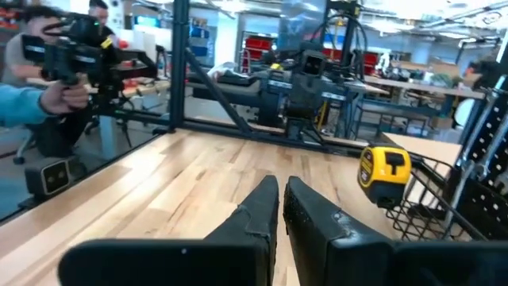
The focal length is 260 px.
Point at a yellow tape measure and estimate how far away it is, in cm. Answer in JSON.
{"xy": [385, 159], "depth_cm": 36.8}
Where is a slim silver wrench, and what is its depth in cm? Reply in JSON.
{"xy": [482, 166], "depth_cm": 39.0}
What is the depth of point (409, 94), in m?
2.852
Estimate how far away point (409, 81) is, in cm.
245.6
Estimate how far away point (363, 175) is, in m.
0.404
